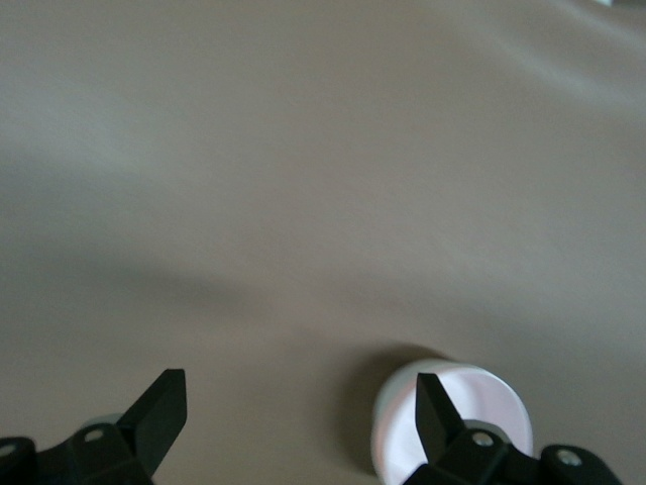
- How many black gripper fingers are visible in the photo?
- Two fingers
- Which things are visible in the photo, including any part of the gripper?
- Black gripper fingers, a round white-and-pink container, a greyish-beige surface
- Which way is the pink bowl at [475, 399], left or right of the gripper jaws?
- right
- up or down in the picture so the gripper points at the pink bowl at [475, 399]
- down
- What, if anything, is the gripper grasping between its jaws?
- The gripper is open and is not grasping anything between its jaws.
